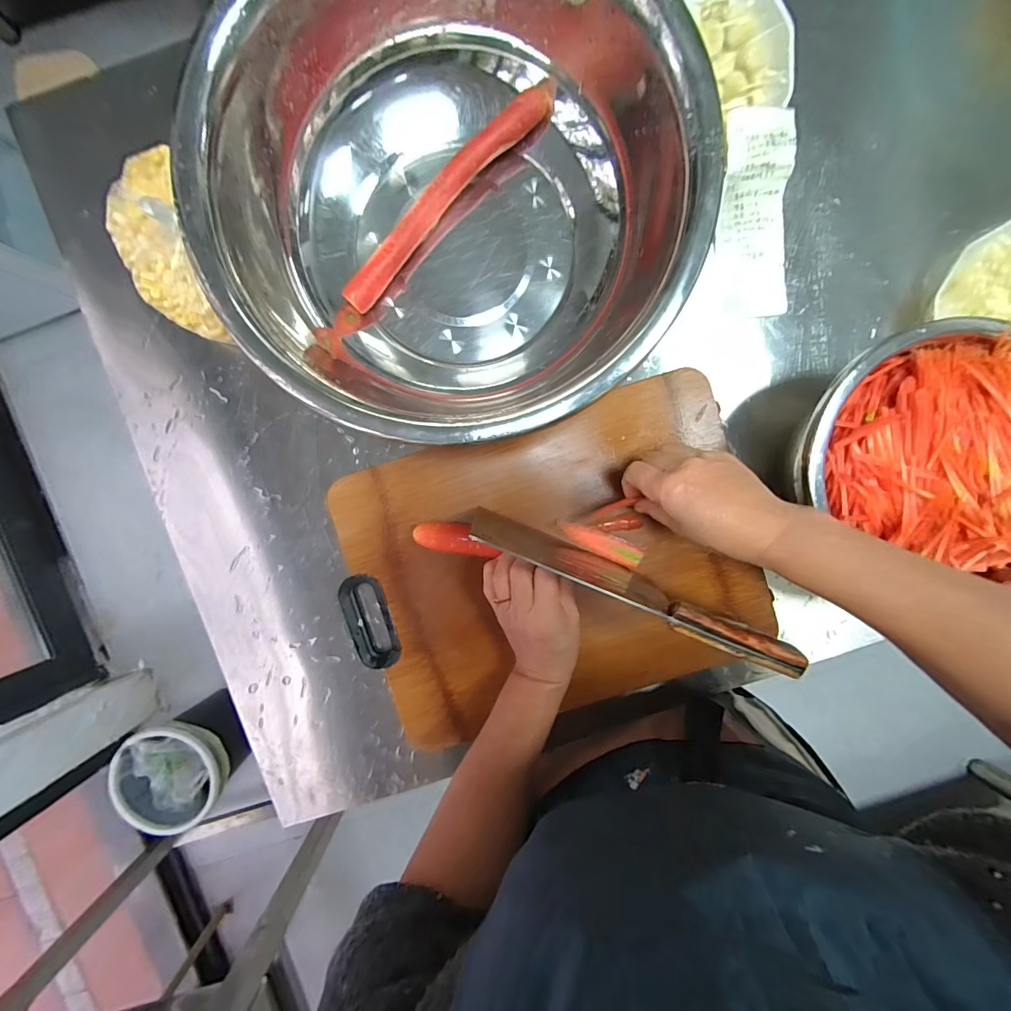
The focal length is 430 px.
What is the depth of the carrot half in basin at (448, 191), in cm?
40.5
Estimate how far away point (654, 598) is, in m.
0.366
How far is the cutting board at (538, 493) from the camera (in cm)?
42.6
